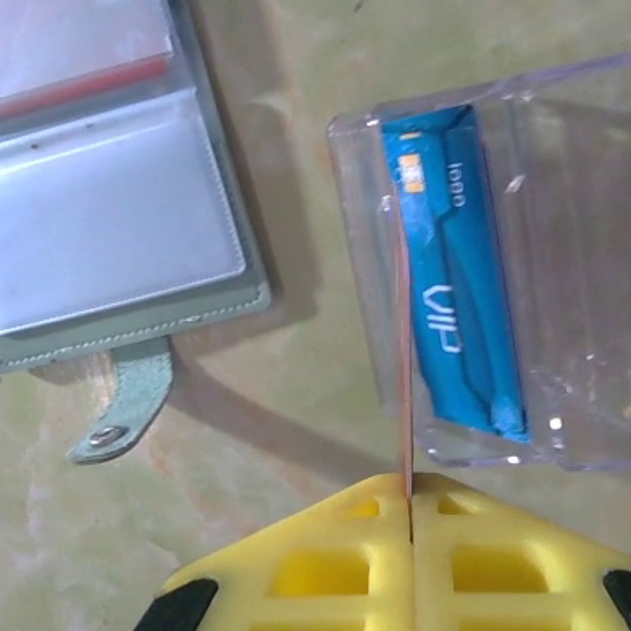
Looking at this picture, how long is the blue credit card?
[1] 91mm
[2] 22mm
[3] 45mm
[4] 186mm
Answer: 1
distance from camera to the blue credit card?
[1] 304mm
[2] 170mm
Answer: 2
